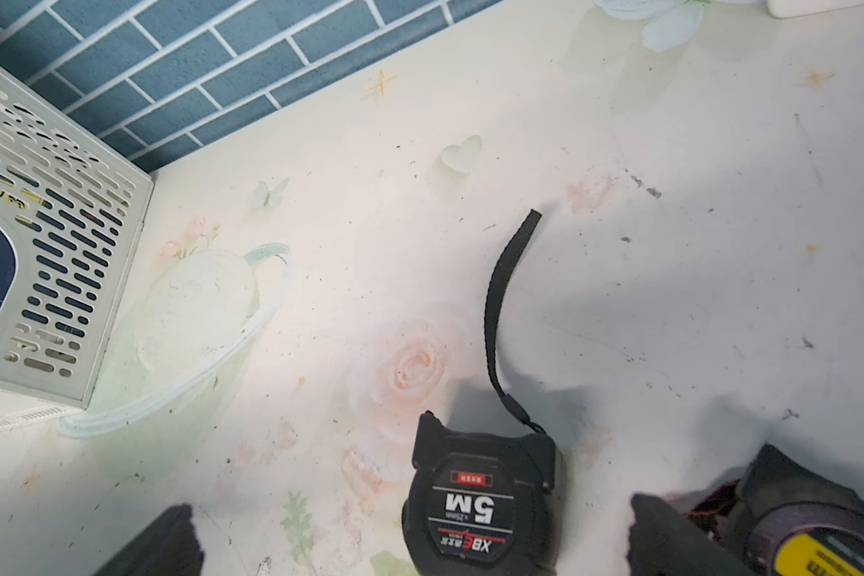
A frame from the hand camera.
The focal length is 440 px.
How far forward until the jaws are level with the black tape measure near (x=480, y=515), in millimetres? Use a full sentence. The approach depth from the fingertips to the black tape measure near (x=480, y=515) is about 63 millimetres.
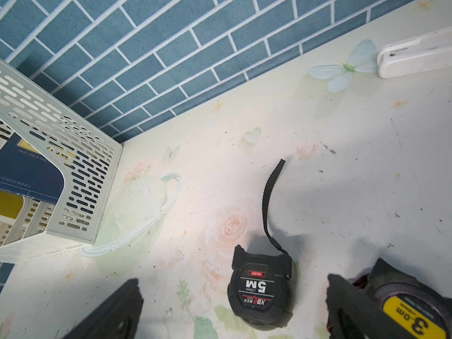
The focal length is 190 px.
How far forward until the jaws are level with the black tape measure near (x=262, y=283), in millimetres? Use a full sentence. The approach depth from the fingertips to the black tape measure near (x=262, y=283) is about 68 millimetres.
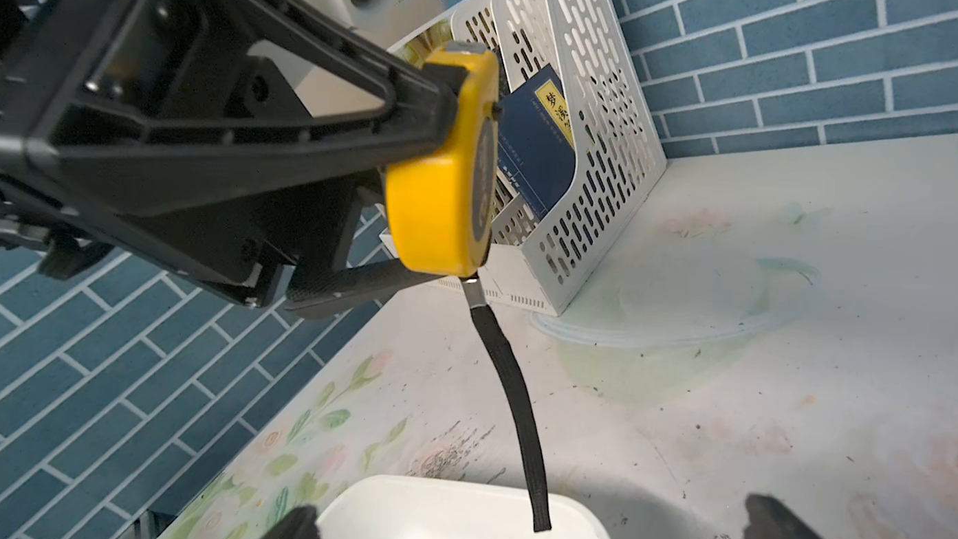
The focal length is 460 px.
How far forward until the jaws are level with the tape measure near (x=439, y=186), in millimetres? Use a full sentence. The approach depth from the fingertips to the tape measure near (x=439, y=186) is about 49 millimetres.
